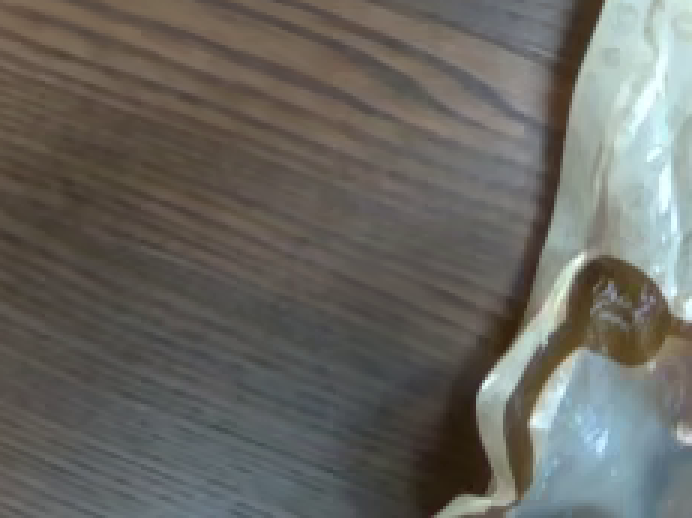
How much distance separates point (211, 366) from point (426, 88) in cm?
8.3

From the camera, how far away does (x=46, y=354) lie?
0.776 ft

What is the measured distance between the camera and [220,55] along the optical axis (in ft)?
0.72

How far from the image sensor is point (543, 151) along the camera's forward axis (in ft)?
0.71

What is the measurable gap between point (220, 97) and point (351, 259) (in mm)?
48

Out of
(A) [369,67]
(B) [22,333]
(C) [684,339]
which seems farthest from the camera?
(B) [22,333]

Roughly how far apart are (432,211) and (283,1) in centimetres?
5.8

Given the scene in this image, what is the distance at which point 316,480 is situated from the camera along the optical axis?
236 millimetres

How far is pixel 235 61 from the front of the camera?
219 millimetres

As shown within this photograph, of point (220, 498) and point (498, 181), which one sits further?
point (220, 498)

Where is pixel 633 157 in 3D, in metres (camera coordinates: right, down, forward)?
(0.058, -0.021, 0.197)

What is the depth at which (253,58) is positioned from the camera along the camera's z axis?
218 mm

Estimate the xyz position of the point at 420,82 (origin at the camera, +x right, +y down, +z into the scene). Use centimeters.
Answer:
(1.7, -4.0, 21.6)

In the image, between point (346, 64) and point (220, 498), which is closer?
point (346, 64)

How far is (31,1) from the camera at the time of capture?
22.0cm

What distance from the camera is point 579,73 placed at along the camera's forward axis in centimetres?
21.1

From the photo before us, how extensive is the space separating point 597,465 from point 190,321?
0.10 metres

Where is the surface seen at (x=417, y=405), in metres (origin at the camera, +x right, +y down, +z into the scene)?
(0.017, 0.034, 0.230)

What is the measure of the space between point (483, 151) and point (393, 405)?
6.3cm

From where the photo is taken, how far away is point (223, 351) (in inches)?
9.13

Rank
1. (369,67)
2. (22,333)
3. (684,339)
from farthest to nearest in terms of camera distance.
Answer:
(22,333) → (369,67) → (684,339)

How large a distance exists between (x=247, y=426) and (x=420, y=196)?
6.9 centimetres
